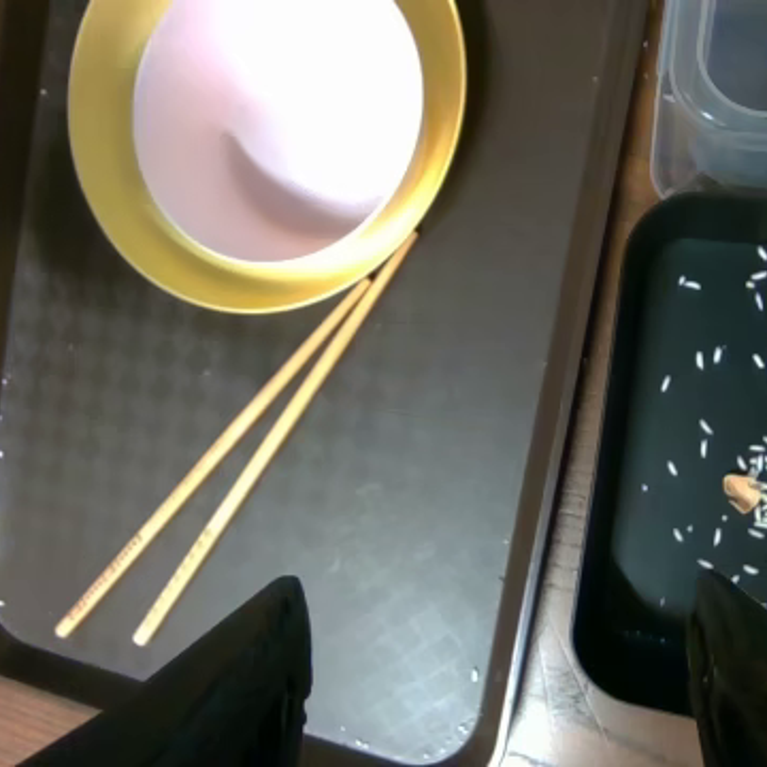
Operator: Is the yellow plate at x=220, y=284 right of the gripper or left of it?
Robot: Left.
Operator: How big is the gap between the gripper tips and the black tray at x=395, y=512? Give it in centimetres.
Robot: About 22.1 centimeters.
